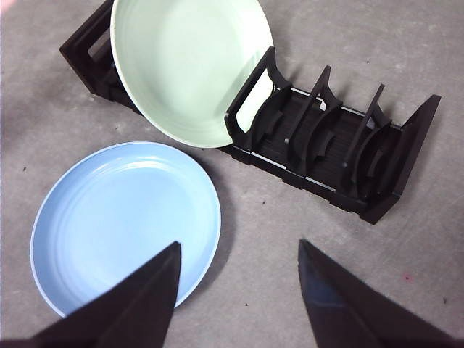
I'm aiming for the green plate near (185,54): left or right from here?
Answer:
left
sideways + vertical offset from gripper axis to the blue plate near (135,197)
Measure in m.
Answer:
0.12 metres left, 0.09 metres down
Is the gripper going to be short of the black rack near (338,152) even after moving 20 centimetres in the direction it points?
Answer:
yes
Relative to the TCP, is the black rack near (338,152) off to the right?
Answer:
yes
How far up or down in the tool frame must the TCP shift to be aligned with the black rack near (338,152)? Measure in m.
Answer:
0.04 metres down
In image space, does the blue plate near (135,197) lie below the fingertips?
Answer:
no
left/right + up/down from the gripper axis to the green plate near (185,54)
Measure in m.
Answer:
0.06 metres left, 0.06 metres up
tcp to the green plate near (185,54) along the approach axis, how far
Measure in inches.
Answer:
11 inches
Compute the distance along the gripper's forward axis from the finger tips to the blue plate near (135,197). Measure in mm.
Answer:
235 millimetres
